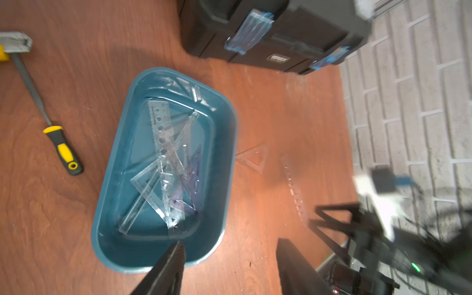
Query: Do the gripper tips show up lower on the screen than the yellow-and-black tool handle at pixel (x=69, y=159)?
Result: Yes.
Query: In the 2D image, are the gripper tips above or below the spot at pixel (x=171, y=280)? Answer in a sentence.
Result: In the 2D image, the gripper tips are above the spot at pixel (x=171, y=280).
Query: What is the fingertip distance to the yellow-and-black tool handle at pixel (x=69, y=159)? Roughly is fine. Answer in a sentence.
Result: The gap from the gripper tips to the yellow-and-black tool handle at pixel (x=69, y=159) is around 24 cm.
